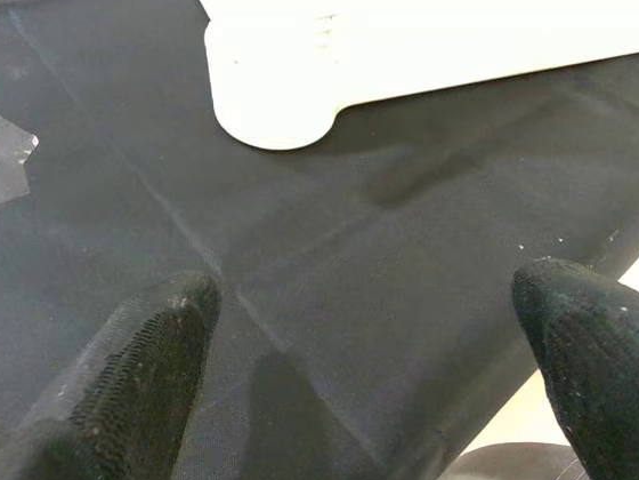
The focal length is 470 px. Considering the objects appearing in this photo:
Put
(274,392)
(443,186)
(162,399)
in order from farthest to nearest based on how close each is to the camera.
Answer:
(443,186) → (274,392) → (162,399)

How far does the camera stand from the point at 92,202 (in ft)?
0.63

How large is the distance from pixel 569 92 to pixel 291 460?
0.27 m

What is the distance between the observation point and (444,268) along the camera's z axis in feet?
0.67

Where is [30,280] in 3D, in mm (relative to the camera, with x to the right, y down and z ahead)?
(-102, 14, 170)

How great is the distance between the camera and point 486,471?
37.7cm

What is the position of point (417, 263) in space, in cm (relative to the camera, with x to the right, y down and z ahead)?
(4.1, 1.0, 20.3)

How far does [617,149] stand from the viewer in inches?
10.51

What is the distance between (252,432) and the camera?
15.5cm

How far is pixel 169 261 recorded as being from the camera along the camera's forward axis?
183 millimetres

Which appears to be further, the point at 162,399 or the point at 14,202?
the point at 14,202

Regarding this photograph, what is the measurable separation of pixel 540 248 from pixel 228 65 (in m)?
0.17

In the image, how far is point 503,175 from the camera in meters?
0.24

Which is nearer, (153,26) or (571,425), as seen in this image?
(571,425)

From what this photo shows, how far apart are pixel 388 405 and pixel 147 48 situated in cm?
21.4

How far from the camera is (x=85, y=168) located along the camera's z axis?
201mm

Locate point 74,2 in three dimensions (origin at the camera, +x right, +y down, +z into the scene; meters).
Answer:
(-0.136, -0.131, 0.263)

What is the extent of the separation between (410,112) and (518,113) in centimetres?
6.8

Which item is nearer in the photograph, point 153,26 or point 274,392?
point 274,392

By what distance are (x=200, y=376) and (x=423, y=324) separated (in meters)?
0.11

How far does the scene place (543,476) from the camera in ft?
1.10

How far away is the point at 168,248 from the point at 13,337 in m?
0.06

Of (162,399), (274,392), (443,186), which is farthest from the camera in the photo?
(443,186)
